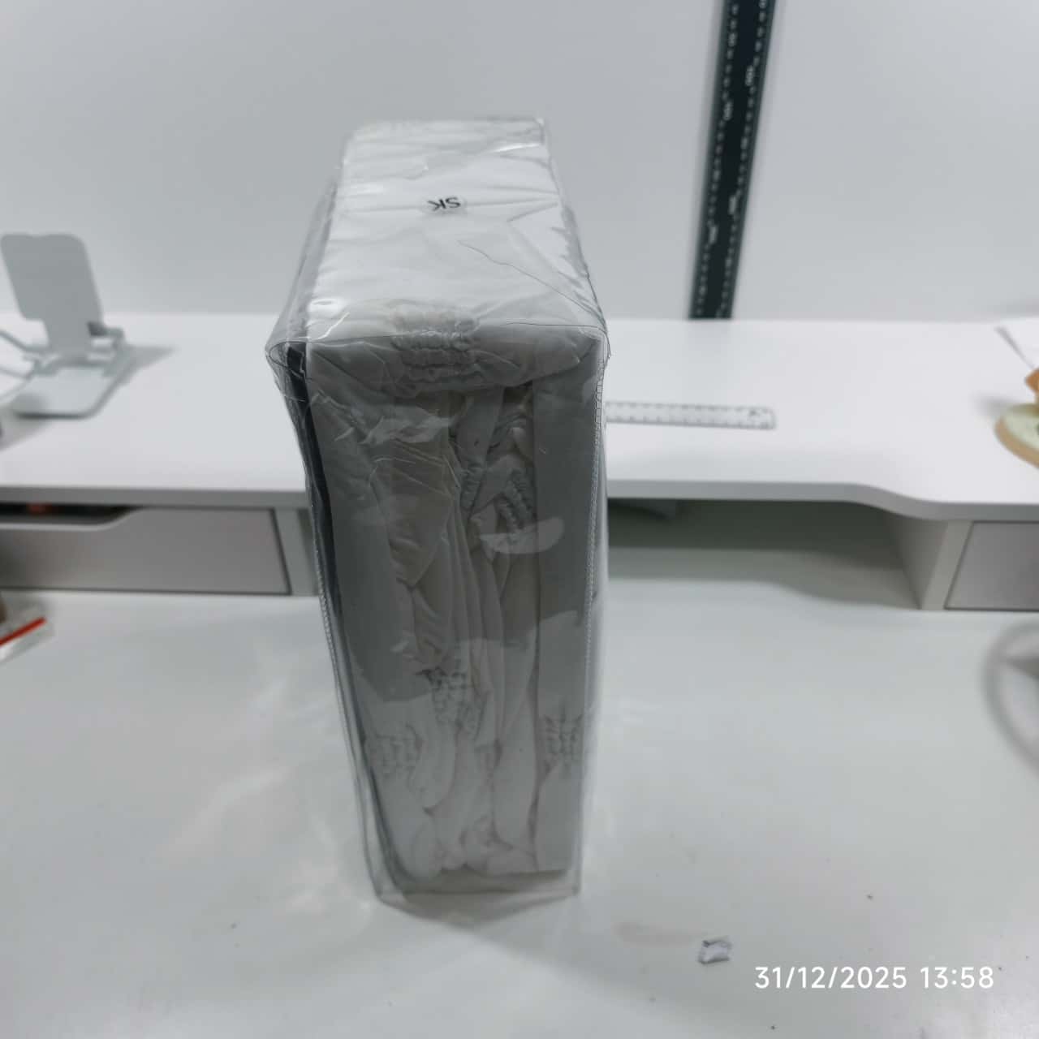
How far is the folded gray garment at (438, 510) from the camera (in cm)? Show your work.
Edges: (438, 122), (438, 893)
Physical size: about 40.0 cm
Size in pixels = 893 - 122 = 771 px
Focal length: about 920 px
Distance = focal length * physical size / size in pixels = 920 * 40.0 / 771 = 47.7 cm
